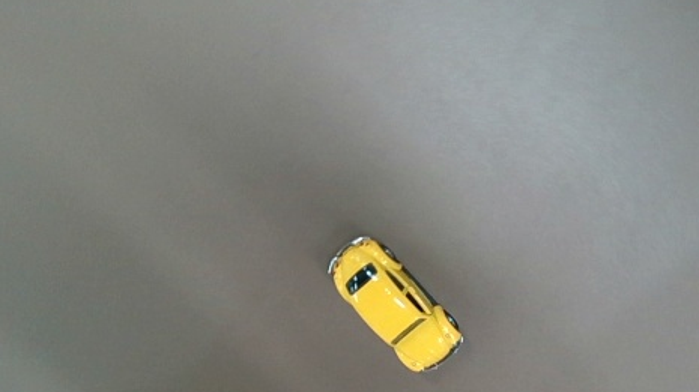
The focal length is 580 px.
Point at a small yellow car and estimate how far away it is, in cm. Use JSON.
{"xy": [372, 278], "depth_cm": 40.1}
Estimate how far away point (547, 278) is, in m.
0.428
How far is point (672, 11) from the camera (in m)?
0.389
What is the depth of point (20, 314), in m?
0.461
